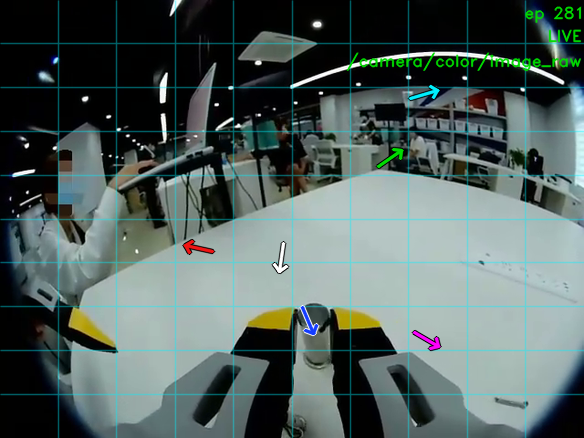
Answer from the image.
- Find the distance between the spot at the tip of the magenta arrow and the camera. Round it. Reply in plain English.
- About 0.1 m from the camera.
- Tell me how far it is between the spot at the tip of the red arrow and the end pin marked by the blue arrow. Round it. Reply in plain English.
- Best guess: 0.3 m.
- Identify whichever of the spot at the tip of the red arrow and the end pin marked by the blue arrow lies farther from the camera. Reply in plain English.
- The spot at the tip of the red arrow is further.
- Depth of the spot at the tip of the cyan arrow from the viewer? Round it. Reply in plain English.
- 3.3 m.
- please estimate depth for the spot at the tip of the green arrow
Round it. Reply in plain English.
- Depth: 4.1 m.
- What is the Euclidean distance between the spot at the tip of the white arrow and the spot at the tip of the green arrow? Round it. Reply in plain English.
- I get 4.9 m.
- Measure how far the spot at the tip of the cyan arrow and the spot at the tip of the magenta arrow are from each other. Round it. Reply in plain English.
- Just about 5.9 m.
